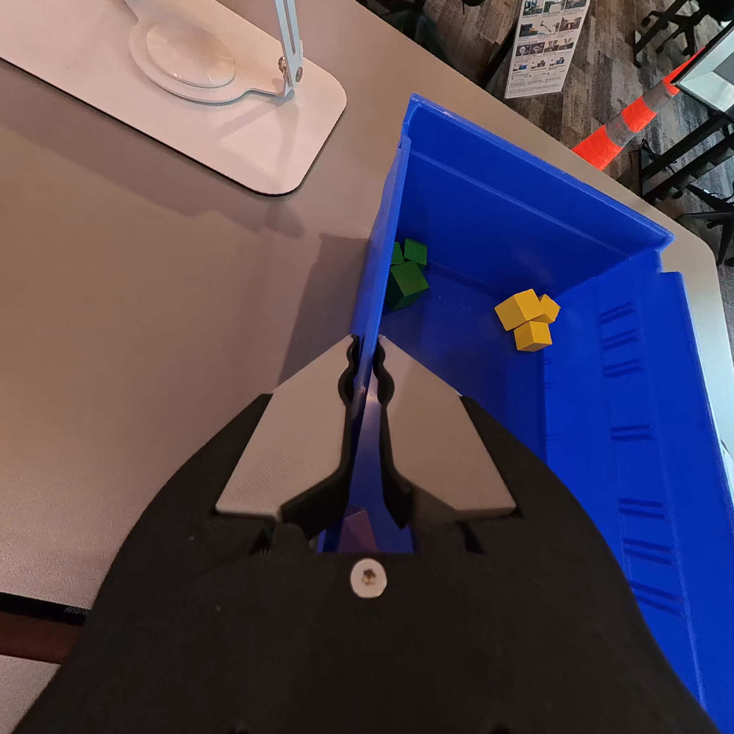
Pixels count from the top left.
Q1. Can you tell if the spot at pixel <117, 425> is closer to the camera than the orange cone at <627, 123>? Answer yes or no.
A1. yes

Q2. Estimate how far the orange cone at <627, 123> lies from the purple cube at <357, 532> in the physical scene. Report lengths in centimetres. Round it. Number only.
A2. 177

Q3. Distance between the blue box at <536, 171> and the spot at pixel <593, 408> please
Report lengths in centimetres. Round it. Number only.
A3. 17

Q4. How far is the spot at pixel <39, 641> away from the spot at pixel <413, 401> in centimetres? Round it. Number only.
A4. 20

